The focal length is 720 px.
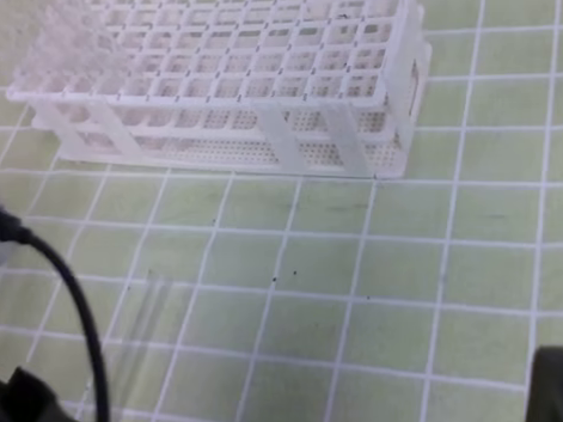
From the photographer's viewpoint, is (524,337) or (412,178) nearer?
(524,337)

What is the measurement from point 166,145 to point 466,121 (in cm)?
19.0

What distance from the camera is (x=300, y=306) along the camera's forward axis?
15.92 inches

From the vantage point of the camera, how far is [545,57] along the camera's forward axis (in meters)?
0.45

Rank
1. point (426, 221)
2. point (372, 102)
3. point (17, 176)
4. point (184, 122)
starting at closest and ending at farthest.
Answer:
1. point (372, 102)
2. point (426, 221)
3. point (184, 122)
4. point (17, 176)

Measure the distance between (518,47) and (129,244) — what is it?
0.27 m

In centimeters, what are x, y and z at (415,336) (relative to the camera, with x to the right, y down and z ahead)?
(7.0, 6.5, 37.4)

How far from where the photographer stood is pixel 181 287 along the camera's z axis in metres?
0.43

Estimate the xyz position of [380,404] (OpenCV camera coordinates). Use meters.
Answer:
(0.050, 0.097, 0.360)

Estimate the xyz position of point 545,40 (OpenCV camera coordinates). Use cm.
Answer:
(16.3, -10.5, 45.4)

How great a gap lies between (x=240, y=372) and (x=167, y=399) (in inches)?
1.70

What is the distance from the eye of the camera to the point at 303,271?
0.42m

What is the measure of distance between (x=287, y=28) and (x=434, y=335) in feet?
0.65

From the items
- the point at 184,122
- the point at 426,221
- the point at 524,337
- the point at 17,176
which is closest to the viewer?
the point at 524,337

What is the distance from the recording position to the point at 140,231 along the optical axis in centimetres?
46.7

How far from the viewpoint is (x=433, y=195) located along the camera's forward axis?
41.8 centimetres

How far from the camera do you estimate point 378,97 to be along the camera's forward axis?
14.99 inches

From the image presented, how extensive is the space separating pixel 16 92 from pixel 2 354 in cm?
16.3

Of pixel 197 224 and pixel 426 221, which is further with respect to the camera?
pixel 197 224

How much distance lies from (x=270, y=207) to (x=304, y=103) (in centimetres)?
7.9

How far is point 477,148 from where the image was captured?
0.43m

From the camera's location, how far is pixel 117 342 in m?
0.43
